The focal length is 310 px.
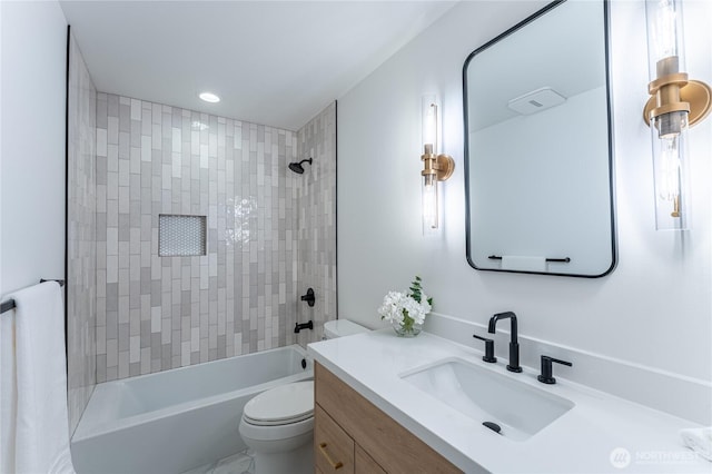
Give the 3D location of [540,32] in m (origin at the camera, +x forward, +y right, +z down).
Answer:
(1.09, 0.64, -0.71)

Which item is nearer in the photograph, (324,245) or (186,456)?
(186,456)

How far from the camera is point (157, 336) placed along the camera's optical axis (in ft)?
7.68

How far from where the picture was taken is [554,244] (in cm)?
104

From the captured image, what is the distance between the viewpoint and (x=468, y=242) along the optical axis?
1.31 meters

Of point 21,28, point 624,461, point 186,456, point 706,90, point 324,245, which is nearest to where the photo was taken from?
point 624,461

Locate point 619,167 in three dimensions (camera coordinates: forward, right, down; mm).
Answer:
(896, 749, -198)

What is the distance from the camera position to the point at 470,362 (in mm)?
1166

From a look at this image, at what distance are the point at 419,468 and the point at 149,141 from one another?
264 cm

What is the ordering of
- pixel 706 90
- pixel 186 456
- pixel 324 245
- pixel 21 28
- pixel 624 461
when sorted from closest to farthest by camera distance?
1. pixel 624 461
2. pixel 706 90
3. pixel 21 28
4. pixel 186 456
5. pixel 324 245

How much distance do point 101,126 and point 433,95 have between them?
2256mm

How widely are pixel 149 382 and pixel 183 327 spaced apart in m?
0.42

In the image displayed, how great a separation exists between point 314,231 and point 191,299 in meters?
1.09

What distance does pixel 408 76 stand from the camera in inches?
64.7

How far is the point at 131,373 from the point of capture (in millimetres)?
2260

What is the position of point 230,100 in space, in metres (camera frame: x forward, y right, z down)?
(2.32, -0.92, -1.01)

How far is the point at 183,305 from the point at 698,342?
2747 millimetres

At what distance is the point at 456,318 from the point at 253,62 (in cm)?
180

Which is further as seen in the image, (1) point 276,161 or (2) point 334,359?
(1) point 276,161

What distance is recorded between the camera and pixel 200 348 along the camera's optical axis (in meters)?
2.49

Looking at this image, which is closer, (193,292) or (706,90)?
(706,90)

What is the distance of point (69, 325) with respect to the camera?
1.51 meters

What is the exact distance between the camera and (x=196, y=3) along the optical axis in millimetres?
1392
